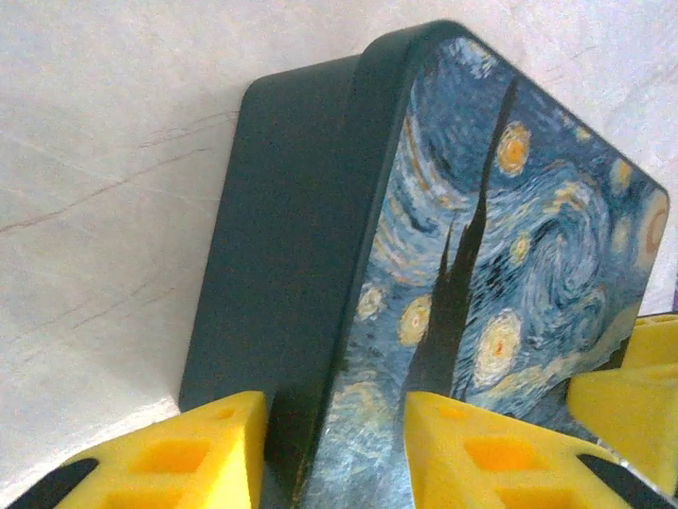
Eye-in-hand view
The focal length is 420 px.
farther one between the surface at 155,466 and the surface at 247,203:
The surface at 247,203.
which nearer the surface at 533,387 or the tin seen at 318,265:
The tin seen at 318,265.
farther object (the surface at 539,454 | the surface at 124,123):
The surface at 124,123.
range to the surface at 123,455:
6 cm.
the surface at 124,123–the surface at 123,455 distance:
9 cm.
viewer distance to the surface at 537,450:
7 cm.
